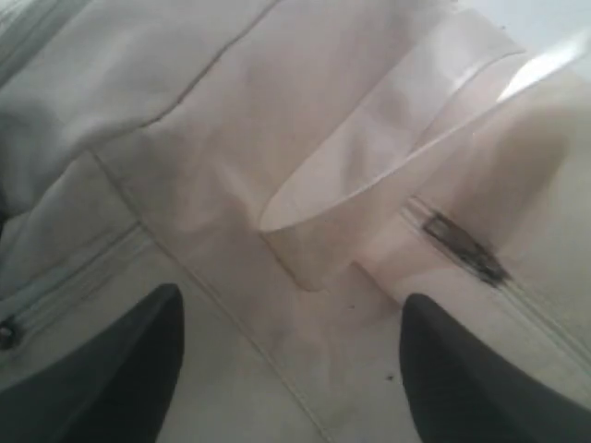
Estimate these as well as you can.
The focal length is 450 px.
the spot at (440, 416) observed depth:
4 inches.
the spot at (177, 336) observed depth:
4 inches.
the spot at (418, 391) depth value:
4 inches.
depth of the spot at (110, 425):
3 inches.
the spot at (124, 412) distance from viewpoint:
3 inches.
